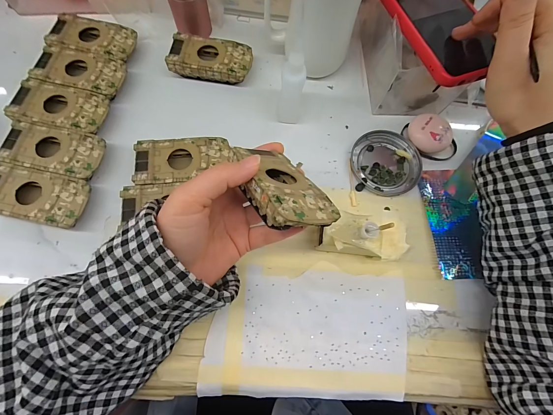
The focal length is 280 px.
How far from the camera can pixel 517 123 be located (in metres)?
0.225

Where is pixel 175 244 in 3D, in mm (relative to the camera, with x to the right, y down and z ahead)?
(-64, 23, 175)

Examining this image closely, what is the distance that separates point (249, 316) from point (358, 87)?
0.303m

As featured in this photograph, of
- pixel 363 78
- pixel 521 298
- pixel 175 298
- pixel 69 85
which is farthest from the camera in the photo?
pixel 363 78

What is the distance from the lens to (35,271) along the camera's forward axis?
270mm

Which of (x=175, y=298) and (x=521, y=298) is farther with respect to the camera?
(x=521, y=298)

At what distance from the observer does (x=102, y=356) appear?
167 millimetres

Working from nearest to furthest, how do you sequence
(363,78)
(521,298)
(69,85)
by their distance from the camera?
(521,298) < (69,85) < (363,78)

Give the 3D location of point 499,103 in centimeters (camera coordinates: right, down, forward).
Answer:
(18.4, -8.6, 22.8)

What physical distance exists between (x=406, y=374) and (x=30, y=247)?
0.379 meters

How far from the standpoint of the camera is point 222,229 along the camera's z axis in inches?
8.90

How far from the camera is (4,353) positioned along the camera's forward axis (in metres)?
0.181

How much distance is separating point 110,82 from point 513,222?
0.421 meters

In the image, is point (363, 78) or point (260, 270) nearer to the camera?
point (260, 270)

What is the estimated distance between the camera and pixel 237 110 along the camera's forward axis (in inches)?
13.11

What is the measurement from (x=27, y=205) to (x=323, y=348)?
1.021 ft

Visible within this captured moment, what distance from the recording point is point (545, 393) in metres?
0.209

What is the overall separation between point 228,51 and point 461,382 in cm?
42.2

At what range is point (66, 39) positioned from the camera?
324 millimetres

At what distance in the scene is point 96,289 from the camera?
0.530ft

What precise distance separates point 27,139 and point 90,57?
116mm

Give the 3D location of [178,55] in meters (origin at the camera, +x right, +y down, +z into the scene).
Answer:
(-0.114, -0.178, 0.323)

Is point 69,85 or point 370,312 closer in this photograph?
point 370,312
